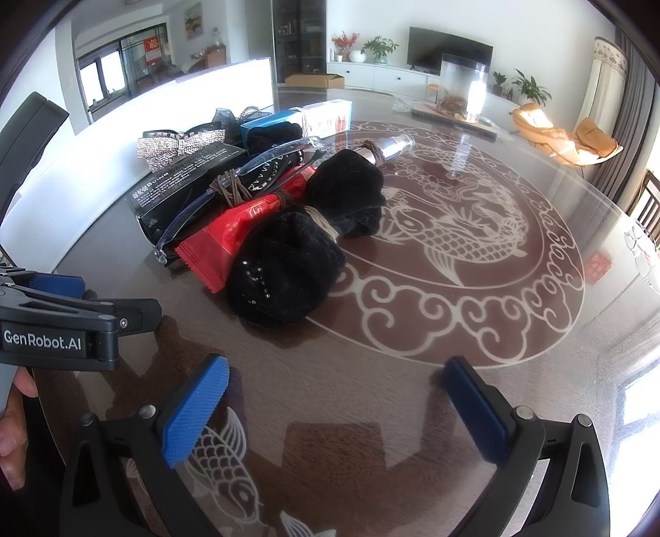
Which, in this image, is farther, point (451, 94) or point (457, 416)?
point (451, 94)

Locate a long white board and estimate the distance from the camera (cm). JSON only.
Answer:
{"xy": [173, 98], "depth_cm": 21.5}

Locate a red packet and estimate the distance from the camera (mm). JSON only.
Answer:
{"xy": [222, 235], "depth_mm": 128}

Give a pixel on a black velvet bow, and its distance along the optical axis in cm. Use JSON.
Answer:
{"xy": [288, 264], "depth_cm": 10.9}

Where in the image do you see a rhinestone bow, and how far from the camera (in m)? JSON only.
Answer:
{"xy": [181, 144], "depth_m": 0.175}

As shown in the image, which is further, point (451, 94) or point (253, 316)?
point (451, 94)

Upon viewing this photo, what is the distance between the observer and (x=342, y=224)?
0.458ft

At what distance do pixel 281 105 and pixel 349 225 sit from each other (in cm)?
39.5

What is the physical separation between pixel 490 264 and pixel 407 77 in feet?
9.490

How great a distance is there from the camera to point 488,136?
332 millimetres

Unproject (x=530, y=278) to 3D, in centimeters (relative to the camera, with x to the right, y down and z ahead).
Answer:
(14.6, -0.4, 14.8)

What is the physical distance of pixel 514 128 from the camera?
1.724m

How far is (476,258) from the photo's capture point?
157 mm

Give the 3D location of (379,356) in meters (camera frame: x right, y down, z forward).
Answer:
(0.022, 0.036, 0.119)

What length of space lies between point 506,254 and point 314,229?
14.9cm

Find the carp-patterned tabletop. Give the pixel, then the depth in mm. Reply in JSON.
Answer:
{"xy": [474, 231], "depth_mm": 174}

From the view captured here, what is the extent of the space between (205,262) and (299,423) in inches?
3.83

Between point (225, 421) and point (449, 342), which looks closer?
point (225, 421)

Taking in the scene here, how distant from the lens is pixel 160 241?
135mm

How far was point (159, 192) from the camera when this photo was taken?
15.0 cm

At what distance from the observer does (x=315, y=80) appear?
2.153 meters

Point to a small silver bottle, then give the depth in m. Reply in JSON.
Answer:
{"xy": [390, 147], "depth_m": 0.210}

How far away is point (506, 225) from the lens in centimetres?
18.2
